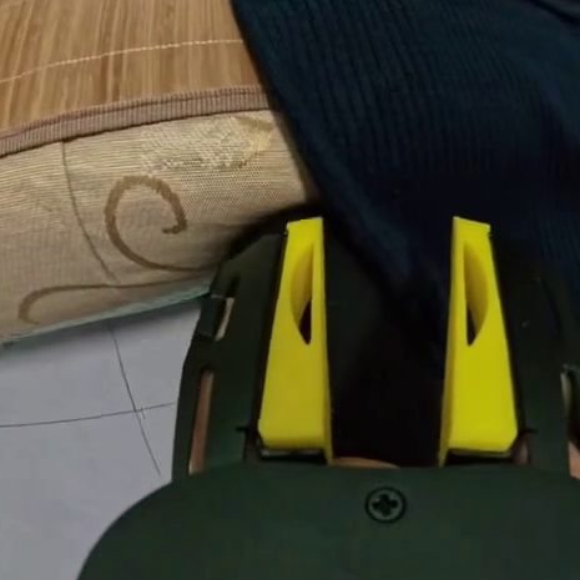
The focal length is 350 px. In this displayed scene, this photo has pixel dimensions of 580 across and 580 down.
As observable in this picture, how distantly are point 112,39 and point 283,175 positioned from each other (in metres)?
0.13

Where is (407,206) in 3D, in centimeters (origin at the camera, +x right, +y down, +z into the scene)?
(6.5, -4.7, 18.5)

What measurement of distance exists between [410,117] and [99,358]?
67.7 centimetres

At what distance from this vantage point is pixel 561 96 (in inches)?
7.68

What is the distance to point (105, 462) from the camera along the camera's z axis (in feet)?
2.04

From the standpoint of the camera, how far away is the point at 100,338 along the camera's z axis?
64.2cm

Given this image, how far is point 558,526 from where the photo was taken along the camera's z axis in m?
0.04

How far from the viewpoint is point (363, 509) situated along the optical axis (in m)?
0.05

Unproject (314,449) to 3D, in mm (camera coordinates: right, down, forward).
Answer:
(4, 32, 68)

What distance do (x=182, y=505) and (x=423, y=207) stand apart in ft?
0.60

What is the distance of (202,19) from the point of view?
6.38 inches

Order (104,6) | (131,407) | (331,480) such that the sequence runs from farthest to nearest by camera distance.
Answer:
(131,407) > (104,6) > (331,480)

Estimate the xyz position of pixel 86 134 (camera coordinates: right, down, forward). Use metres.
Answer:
(-0.107, -0.071, 0.155)

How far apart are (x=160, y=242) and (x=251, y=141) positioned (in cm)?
7.5

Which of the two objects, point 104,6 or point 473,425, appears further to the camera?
point 104,6

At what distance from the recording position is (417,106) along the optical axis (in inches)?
6.92

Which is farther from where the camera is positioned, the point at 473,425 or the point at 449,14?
the point at 449,14

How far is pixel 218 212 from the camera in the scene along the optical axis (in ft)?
0.61

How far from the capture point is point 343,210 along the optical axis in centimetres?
17.0

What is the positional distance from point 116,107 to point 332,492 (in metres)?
0.18

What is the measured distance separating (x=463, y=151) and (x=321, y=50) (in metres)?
0.10

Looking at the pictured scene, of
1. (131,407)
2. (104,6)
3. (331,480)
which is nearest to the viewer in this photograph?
(331,480)
